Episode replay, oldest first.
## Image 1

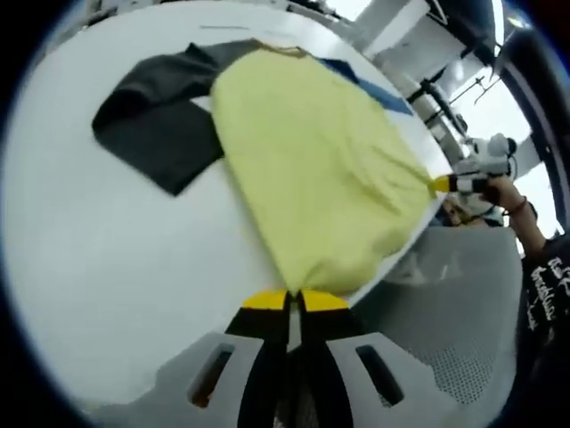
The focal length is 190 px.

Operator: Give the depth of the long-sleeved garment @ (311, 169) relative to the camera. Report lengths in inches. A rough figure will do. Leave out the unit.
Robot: 7
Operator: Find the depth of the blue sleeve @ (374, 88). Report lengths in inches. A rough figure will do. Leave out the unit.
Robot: 16
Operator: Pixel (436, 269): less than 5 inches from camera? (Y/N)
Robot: N
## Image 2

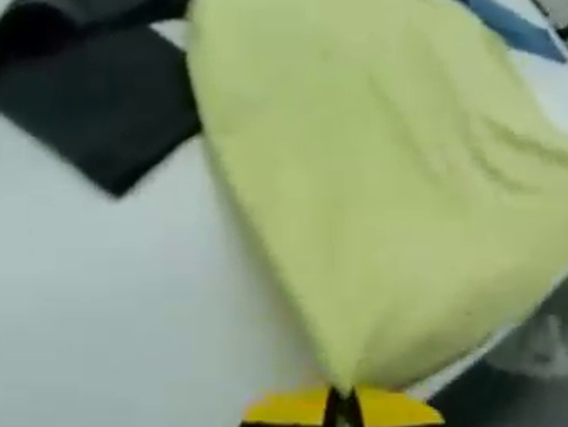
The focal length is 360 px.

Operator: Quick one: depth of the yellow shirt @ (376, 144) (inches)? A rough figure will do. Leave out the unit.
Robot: 8
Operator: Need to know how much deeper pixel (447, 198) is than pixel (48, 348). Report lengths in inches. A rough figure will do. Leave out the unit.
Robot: 3
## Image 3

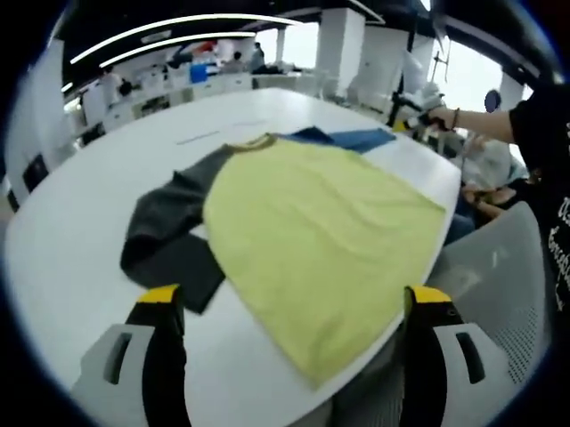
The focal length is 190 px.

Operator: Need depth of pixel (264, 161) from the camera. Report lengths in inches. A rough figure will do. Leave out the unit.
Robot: 14
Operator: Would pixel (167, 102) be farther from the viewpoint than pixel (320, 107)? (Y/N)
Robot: Y
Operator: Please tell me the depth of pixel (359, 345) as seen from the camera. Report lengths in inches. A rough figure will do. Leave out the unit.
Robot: 5
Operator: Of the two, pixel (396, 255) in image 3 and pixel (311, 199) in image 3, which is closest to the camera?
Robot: pixel (396, 255) in image 3
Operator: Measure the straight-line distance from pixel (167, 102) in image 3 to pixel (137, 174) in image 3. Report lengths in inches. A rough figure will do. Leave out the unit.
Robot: 187
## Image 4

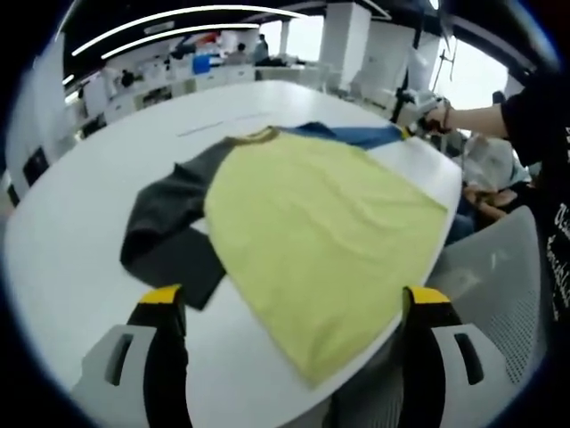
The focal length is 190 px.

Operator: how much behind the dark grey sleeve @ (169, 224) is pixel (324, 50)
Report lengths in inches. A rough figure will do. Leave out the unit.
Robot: 119
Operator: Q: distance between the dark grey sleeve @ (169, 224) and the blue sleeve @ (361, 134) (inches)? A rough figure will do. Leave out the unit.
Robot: 19
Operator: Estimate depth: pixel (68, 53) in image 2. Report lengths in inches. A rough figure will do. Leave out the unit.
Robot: 6
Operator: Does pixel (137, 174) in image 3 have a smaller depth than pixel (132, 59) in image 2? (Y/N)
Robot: N
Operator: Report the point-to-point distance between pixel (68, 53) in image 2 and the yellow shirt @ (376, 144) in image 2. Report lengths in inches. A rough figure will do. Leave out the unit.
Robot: 7
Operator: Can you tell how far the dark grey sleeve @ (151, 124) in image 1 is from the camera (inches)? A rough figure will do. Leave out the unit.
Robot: 5
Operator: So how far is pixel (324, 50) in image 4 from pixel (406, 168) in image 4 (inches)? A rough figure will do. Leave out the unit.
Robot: 183
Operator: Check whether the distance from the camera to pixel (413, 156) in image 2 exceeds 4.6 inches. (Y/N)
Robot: Y
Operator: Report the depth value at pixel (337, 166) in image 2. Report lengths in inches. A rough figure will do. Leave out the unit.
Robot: 7
